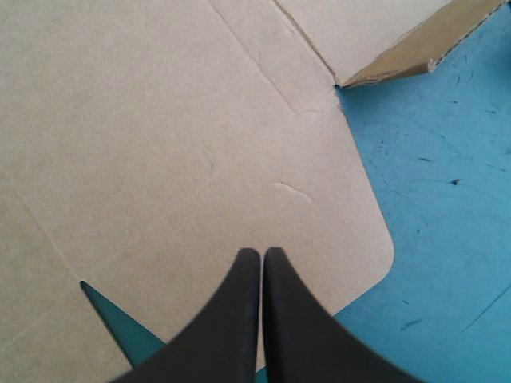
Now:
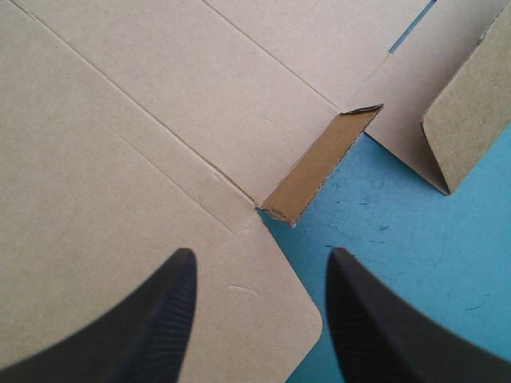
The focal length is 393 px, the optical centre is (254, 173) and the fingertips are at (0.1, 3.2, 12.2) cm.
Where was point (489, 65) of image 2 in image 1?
out of view
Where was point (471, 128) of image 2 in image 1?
out of view
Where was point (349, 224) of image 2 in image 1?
[462, 136]
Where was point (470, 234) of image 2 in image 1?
out of view
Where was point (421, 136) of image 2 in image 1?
out of view
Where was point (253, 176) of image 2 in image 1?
[342, 40]
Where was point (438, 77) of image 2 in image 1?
out of view
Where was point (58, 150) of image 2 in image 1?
out of view
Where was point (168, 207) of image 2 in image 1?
[215, 61]
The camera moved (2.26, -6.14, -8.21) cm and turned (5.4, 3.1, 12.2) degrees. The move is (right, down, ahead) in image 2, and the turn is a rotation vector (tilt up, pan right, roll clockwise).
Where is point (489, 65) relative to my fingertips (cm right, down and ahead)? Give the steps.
Same point in image 1: out of view, so can't triangulate
Depth by eye ≈ 25.3 cm
Right of the camera ≈ 14.9 cm
Down from the camera ≈ -6.9 cm
From the fingertips = (right, down, depth) − fingertips = (14.9, -6.9, 25.3) − (0.1, 3.2, 12.2) = (14.8, -10.1, 13.1) cm
Between the fingers? no
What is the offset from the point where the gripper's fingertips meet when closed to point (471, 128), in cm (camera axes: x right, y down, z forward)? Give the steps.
Same point in image 1: out of view, so can't triangulate
Depth by eye ≈ 27.1 cm
Right of the camera ≈ 14.8 cm
Down from the camera ≈ -3.0 cm
From the fingertips = (right, down, depth) − fingertips = (14.8, -3.0, 27.1) − (0.1, 3.2, 12.2) = (14.7, -6.2, 14.9) cm
Between the fingers? no
